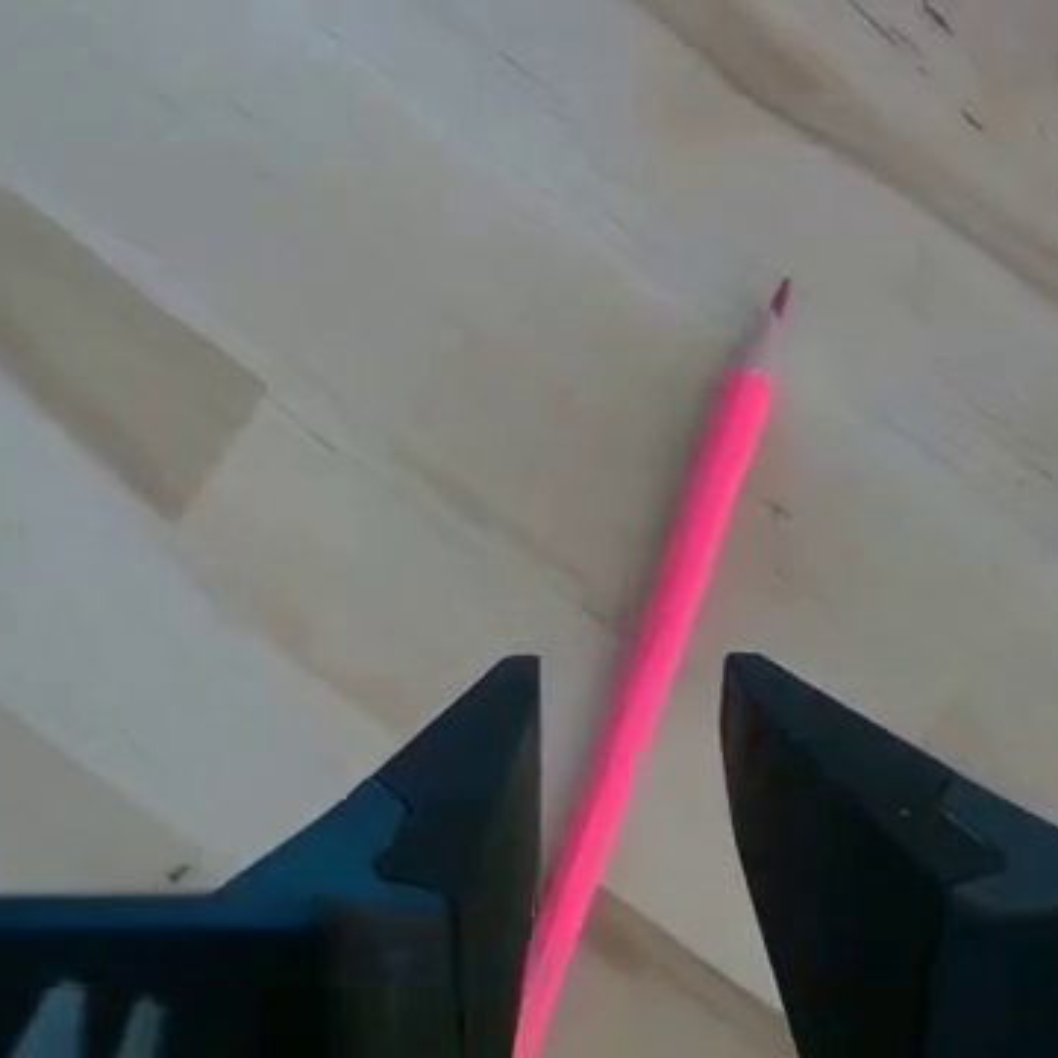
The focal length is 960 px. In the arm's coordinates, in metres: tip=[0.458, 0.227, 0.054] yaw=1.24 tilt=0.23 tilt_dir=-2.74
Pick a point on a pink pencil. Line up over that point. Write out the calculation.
Pink pencil: at (747, 398)
Spot straight below the gripper: (666, 582)
Gap right in the picture ≈ 0.011 m
Gap up in the picture ≈ 0.031 m
Picture right, in the arm's axes = (cos(yaw), sin(yaw)) = (cos(1.24), sin(1.24)) = (0.325, 0.946)
Picture up, in the arm's axes = (-sin(yaw), cos(yaw)) = (-0.946, 0.325)
Move = gap right × picture right + gap up × picture up = 0.011 × (0.325, 0.946) + 0.031 × (-0.946, 0.325) = (-0.026, 0.020) m
New position = tip + move = (0.458, 0.227) + (-0.026, 0.020) = (0.432, 0.247) m
Distance to move = √((-0.026)² + 0.020²) = 0.033 m
Lined up before moving (within 0.02 m)? 0.033 ≥ 0.02, so no
